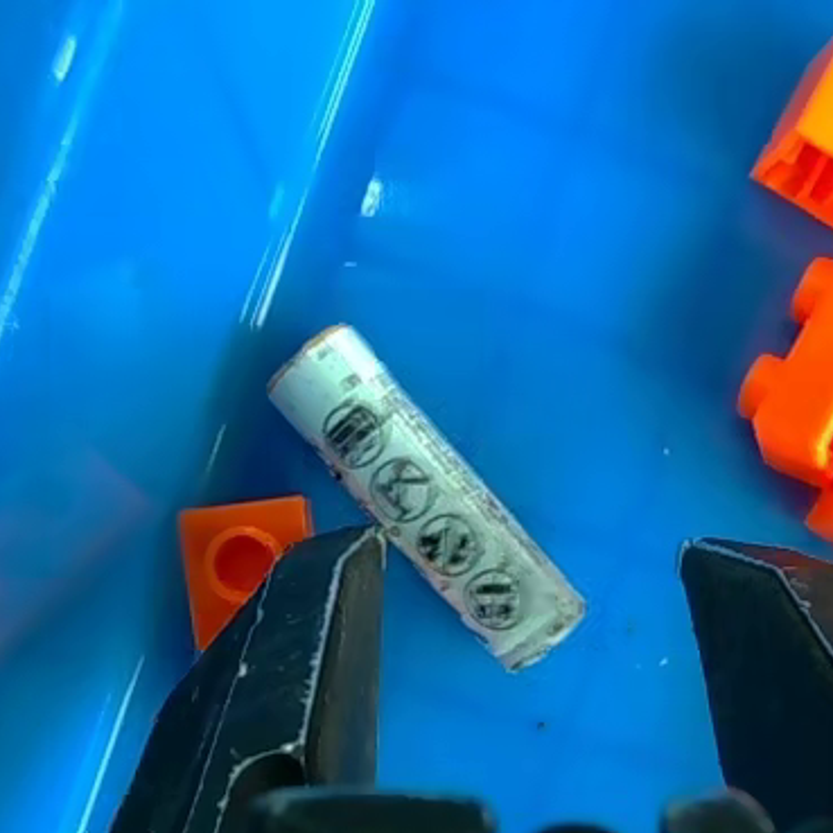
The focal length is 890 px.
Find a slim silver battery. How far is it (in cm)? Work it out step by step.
Location: (335, 389)
Edge pixels: (301, 350), (551, 644)
Span in the image = √((551 - 301)² + (644 - 350)²) = 386 px
Physical span ≈ 5.3 cm
Depth = focal length · physical span / span in the image = 890 · 5.3 / 386 = 12.2 cm
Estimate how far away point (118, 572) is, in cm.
11.6
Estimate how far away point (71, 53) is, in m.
0.077
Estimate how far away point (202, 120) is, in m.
0.100
